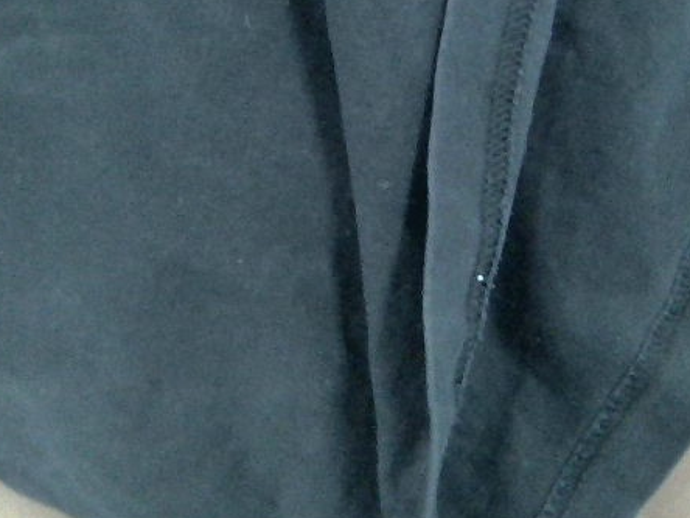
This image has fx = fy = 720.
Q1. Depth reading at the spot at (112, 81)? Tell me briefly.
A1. About 7 inches from the camera.

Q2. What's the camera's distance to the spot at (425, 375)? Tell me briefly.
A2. 7 inches, roughly.

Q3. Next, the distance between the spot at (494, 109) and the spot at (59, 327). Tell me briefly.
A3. ~5 inches

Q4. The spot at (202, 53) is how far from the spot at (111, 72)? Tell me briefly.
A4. Straight line: 1 inch.

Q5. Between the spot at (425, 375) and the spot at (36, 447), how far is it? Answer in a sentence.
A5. It's about 4 inches.

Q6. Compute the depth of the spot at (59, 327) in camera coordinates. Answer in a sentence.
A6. The spot at (59, 327) sits about 7 inches away.

